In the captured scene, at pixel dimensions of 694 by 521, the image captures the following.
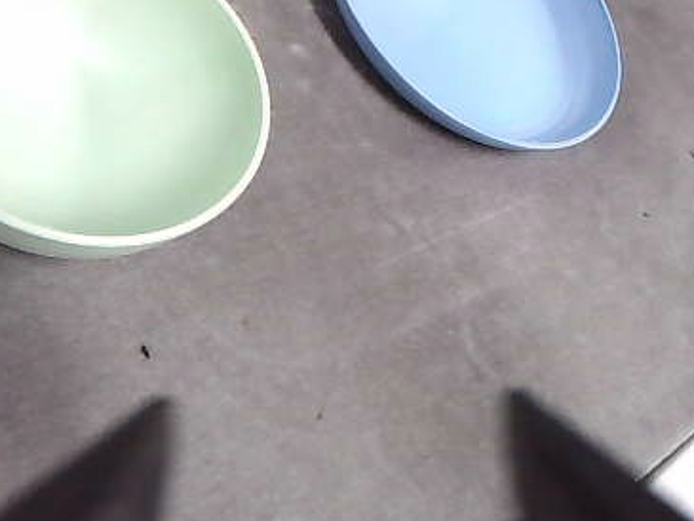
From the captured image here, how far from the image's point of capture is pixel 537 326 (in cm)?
42.8

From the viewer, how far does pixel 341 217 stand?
1.293ft

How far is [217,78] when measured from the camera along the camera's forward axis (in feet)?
1.127

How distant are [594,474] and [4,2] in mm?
297

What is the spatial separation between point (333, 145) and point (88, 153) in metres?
0.122

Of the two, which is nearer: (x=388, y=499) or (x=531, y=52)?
(x=388, y=499)

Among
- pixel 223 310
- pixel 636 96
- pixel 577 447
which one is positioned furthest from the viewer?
pixel 636 96

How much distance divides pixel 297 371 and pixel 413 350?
0.195ft

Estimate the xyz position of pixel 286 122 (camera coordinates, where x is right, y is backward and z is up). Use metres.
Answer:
(-0.028, -0.400, 0.065)

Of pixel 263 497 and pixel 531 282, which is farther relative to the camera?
pixel 531 282

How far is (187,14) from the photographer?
0.342m

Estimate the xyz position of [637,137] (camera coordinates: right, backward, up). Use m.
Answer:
(0.181, -0.535, 0.076)

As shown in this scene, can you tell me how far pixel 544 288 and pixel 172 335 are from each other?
0.200 m

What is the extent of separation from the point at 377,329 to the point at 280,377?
54 mm

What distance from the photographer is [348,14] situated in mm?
421

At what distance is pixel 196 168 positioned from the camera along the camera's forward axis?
1.076 feet

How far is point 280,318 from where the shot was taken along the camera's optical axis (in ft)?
1.174

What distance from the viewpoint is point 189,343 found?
334 mm

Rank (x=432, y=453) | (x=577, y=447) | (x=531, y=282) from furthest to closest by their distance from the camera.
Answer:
(x=531, y=282) > (x=432, y=453) > (x=577, y=447)

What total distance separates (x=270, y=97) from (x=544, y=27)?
0.678ft

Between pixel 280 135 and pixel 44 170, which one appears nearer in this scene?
pixel 44 170

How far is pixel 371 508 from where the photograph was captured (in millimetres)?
345

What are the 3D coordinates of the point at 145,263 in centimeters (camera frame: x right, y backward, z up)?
(-7.9, -33.8, -0.1)
